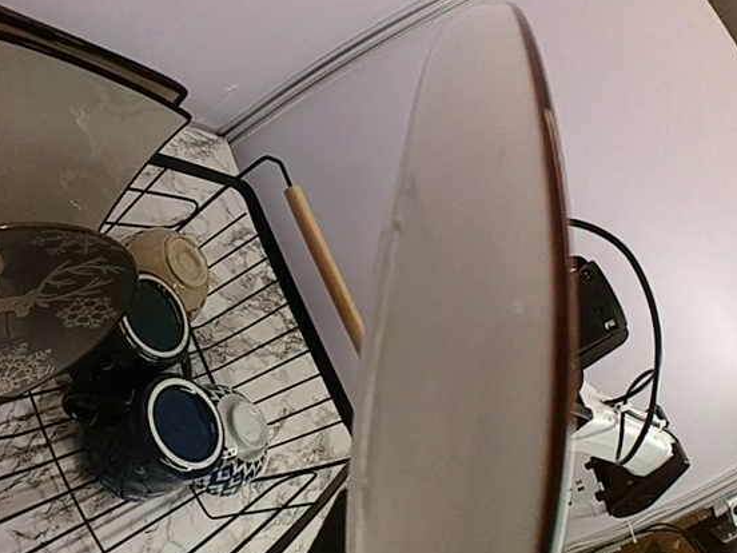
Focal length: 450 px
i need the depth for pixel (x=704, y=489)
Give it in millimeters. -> 607 millimetres.
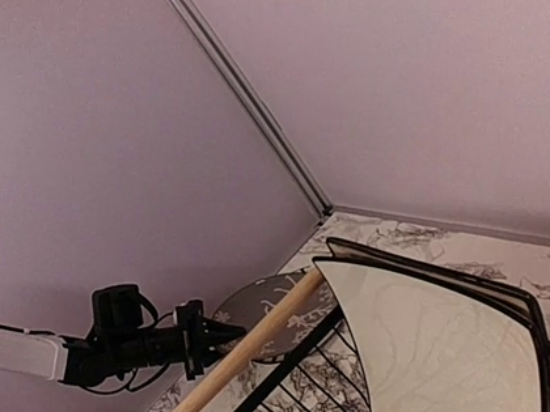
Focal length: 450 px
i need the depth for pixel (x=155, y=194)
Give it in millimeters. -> 812 millimetres.
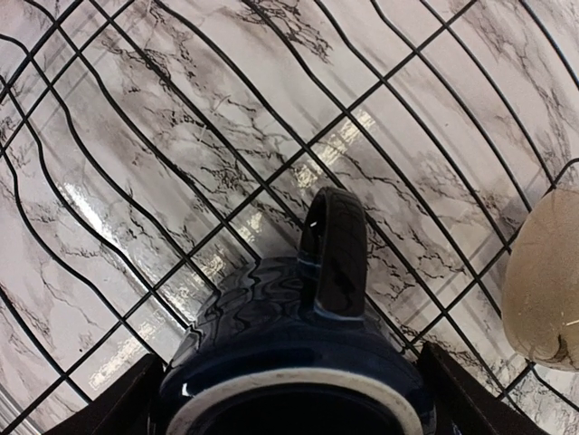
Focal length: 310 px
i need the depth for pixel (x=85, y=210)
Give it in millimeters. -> 166 millimetres.
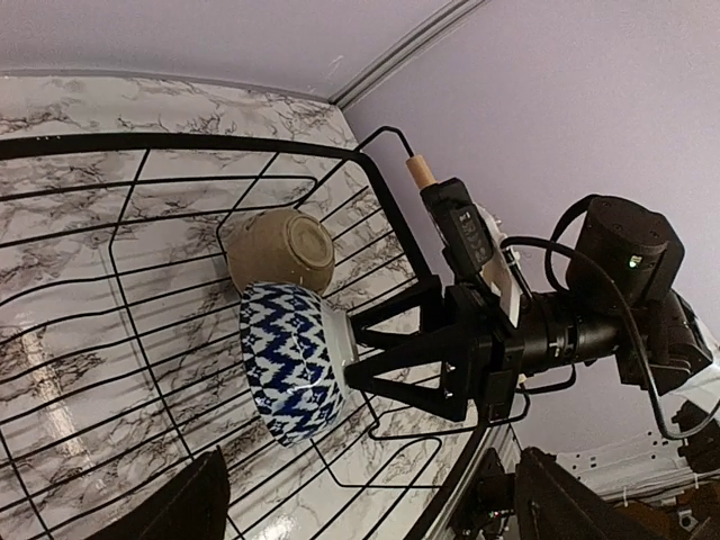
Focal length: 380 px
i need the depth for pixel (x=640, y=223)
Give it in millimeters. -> 193 millimetres.
